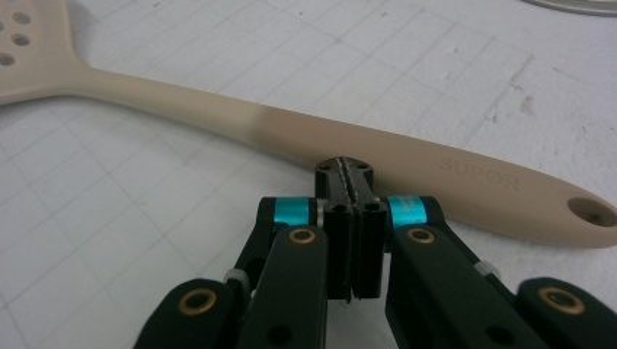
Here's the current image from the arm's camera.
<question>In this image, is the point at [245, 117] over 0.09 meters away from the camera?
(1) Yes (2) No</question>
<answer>1</answer>
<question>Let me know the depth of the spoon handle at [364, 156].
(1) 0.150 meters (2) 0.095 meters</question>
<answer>2</answer>
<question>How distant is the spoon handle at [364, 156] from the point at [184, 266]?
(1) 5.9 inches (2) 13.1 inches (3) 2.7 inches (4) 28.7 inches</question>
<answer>3</answer>
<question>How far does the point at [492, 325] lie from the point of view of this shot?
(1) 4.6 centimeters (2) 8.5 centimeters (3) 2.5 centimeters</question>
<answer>1</answer>
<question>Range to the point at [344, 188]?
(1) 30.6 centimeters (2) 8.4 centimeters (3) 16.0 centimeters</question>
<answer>2</answer>
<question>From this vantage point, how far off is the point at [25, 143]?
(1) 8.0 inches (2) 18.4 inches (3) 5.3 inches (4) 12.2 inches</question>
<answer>3</answer>
